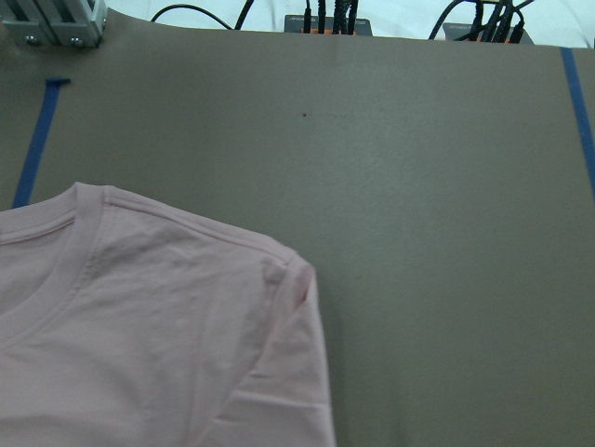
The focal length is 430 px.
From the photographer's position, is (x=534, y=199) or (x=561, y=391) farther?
(x=534, y=199)

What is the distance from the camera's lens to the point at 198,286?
271 millimetres

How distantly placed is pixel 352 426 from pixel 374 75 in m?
0.252

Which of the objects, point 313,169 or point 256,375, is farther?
point 313,169

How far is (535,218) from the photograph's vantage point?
11.84 inches

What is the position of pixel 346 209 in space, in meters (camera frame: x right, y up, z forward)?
(0.033, 0.008, 0.296)

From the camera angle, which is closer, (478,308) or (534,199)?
(478,308)

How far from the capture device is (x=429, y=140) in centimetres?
32.0

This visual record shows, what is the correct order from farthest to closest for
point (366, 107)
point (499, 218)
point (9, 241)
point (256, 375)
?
point (366, 107)
point (499, 218)
point (9, 241)
point (256, 375)

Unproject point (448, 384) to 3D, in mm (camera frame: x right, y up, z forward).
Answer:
(90, -97, 257)

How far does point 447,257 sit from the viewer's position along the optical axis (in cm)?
28.7

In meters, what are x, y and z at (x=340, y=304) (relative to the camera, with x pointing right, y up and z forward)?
(0.027, -0.052, 0.272)

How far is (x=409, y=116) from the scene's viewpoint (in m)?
0.327

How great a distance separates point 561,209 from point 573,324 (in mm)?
81

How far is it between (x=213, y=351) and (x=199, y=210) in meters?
0.093

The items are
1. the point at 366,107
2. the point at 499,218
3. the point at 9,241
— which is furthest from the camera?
the point at 366,107

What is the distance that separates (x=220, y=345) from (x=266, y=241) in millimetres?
70

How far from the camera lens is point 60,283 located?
267 millimetres

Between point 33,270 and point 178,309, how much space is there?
0.094m

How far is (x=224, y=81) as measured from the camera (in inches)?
13.00

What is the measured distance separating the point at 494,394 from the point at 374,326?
0.080 meters

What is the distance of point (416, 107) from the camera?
331mm

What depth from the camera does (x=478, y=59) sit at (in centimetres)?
35.1
